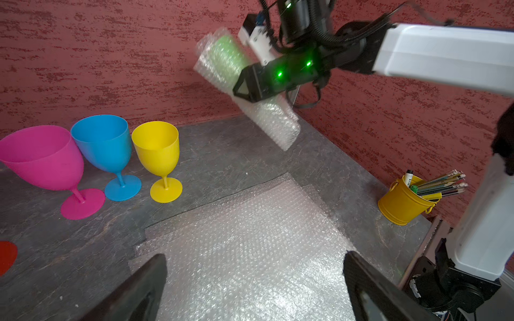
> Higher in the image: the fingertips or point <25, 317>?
In the image, the fingertips appear higher than point <25, 317>.
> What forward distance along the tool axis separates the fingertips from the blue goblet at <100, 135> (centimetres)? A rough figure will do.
Roughly 29 centimetres.
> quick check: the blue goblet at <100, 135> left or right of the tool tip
Left, as far as I can tell.
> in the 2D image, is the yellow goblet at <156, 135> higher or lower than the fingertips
In the 2D image, the yellow goblet at <156, 135> appears higher than the fingertips.
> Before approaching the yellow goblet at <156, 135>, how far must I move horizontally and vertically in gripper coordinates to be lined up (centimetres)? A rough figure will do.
Move the gripper 21 centimetres left and 5 centimetres down.
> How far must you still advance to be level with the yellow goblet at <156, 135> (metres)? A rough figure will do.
About 0.31 metres, forward only.
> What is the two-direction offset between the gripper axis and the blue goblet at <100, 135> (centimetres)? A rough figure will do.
In gripper coordinates, pointing the fingers straight at the blue goblet at <100, 135> calls for a shift of 32 centimetres left and 4 centimetres down.
